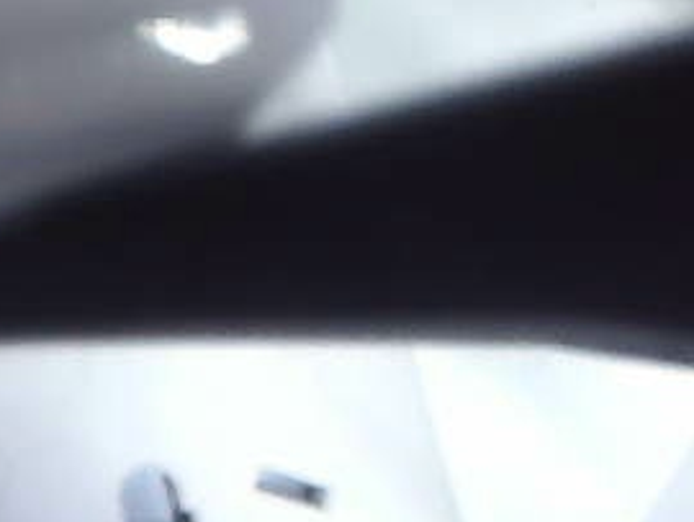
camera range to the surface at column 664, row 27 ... 18 cm.
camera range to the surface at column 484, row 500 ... 15 cm.
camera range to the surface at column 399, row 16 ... 17 cm.
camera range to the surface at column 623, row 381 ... 17 cm.
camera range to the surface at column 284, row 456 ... 12 cm.
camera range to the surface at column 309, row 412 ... 13 cm.
